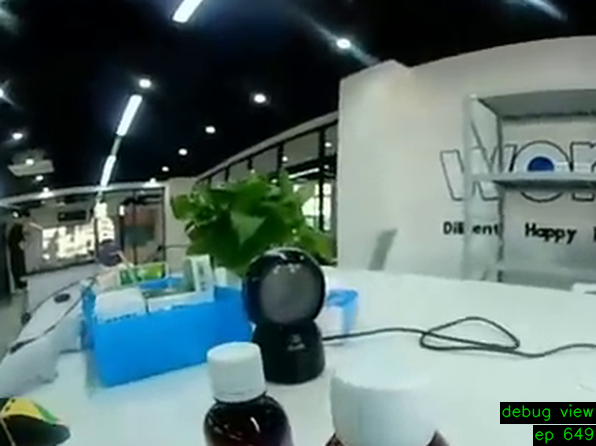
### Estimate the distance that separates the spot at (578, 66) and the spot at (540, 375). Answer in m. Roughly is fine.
2.7

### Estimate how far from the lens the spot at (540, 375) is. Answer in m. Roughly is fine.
0.3

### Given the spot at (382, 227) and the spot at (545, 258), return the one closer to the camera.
spot at (545, 258)

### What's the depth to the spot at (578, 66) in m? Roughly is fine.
1.8

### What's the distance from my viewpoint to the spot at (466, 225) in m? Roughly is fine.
2.0

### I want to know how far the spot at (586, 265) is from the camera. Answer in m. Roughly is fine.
1.8

